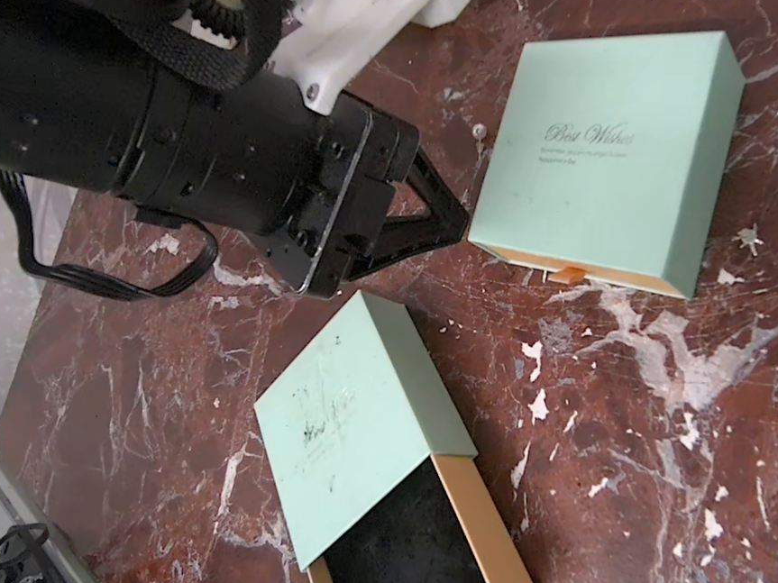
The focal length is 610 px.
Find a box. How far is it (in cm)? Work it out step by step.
Location: (620, 114)
Opposite edges: (502, 122), (721, 176)
Apparent size = √((721 - 502)² + (176 - 122)²) = 226 px
Physical size ≈ 9.5 cm
Depth = focal length × physical size / apparent size = 610 × 9.5 / 226 = 25.6 cm
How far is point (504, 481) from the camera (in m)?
0.274
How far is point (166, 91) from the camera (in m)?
0.184
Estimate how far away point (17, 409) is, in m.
0.594
